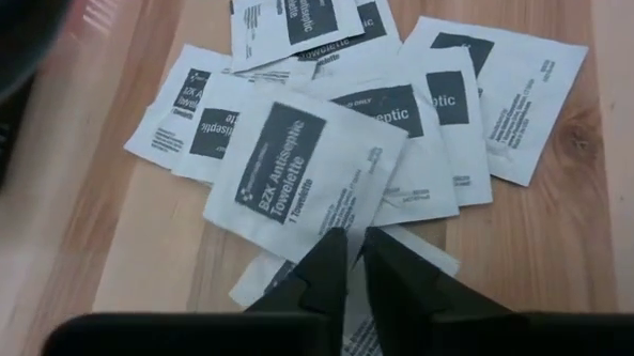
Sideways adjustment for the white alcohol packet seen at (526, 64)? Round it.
6 cm right, approximately.
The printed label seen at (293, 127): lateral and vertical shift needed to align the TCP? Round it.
Just 2 cm left and 3 cm up.
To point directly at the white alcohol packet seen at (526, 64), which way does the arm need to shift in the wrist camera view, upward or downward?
In the picture, up.
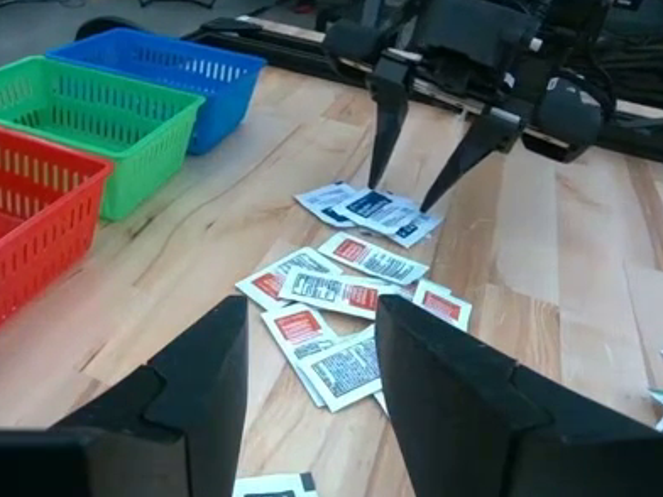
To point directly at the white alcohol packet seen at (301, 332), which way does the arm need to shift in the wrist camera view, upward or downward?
In the picture, down.
